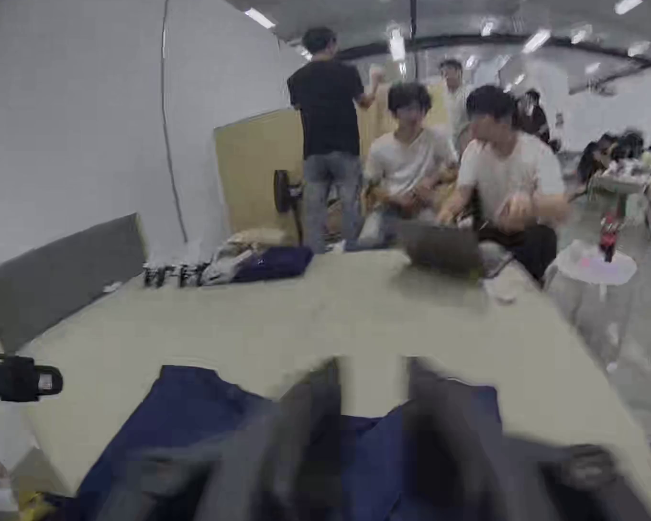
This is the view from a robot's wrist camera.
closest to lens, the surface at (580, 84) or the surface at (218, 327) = The surface at (218, 327)
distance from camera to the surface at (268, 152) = 7.1 feet
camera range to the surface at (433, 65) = 17.4 feet
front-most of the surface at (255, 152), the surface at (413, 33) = The surface at (255, 152)
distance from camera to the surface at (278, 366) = 1.8 feet
